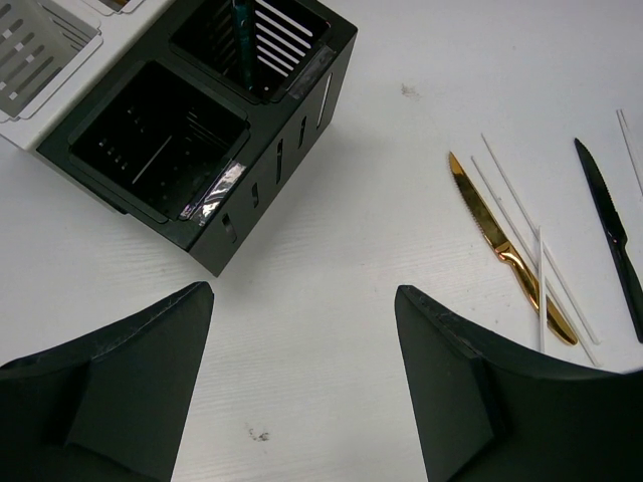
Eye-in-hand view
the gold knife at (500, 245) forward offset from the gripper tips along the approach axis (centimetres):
15.9
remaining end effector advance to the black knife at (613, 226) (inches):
7.3
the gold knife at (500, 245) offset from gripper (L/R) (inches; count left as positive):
-7.1
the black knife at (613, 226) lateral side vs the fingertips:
right
